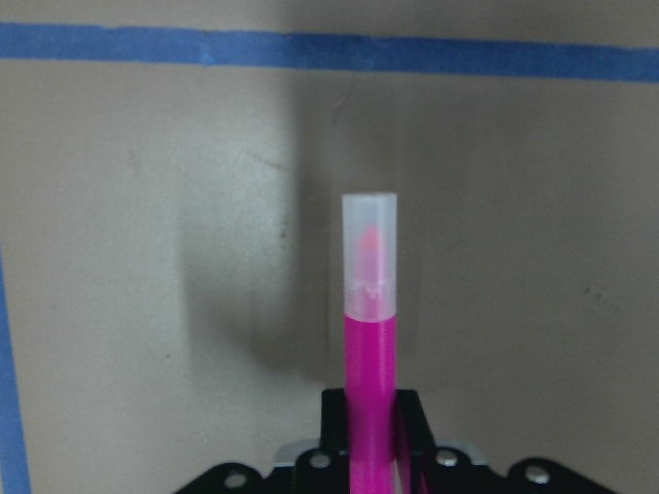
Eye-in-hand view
Q1. Estimate the real-world distance between the point at column 189, row 406 and the point at column 565, row 426.
A1. 13.8 centimetres.

Q2. how much behind the point at column 363, row 59 is the point at column 201, row 464
A2. 2.9 centimetres.

Q3. What's the depth of the point at column 203, row 297 in this frame?
A3. 16.2 centimetres.

Q4. How far is the point at column 142, row 387 from where the picture was taken?
A4. 16.8 centimetres.

